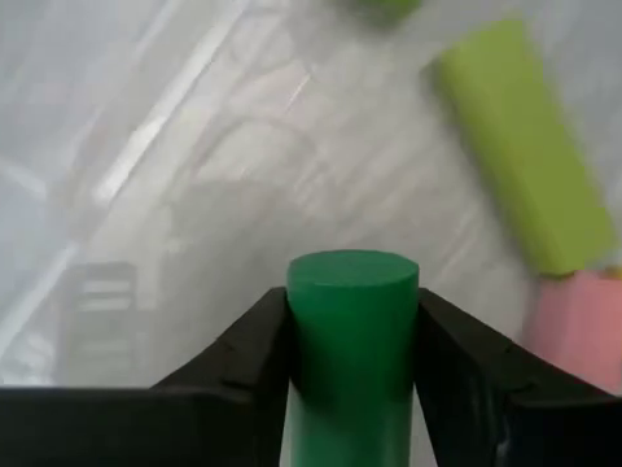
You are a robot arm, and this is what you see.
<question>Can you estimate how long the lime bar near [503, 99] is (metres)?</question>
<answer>0.075</answer>
